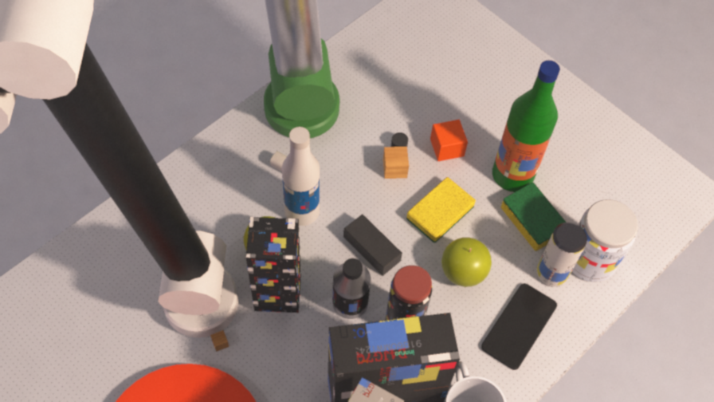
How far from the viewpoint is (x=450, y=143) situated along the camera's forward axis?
5.261ft

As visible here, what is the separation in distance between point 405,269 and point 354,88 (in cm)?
47.3

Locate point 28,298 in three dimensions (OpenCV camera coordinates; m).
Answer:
(-0.529, 0.157, 1.486)

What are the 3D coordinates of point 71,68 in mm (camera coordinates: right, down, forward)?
(-273, -127, 884)

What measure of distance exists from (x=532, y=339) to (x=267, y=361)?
0.423 meters

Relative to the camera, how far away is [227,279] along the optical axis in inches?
58.13

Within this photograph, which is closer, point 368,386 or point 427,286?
point 368,386

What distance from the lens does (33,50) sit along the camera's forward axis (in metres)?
0.862

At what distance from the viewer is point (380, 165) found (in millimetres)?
1634

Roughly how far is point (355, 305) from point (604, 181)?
0.519 metres

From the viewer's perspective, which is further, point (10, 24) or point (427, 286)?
point (427, 286)

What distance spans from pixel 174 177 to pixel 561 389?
128.6 cm

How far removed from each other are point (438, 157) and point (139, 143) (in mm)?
676

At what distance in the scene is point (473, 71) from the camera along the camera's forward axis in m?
1.746

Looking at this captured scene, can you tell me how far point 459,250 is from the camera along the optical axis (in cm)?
147.5

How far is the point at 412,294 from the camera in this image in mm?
1349

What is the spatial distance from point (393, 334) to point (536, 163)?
1.516 feet

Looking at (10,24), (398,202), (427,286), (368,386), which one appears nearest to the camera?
(10,24)

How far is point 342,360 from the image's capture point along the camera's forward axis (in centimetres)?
122.6

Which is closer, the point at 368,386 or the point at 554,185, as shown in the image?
the point at 368,386

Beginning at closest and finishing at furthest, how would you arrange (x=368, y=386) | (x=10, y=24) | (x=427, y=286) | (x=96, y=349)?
1. (x=10, y=24)
2. (x=368, y=386)
3. (x=427, y=286)
4. (x=96, y=349)

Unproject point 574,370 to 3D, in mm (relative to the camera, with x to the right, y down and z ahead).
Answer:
(576, 447, 2439)

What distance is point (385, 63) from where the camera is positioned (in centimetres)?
174.8
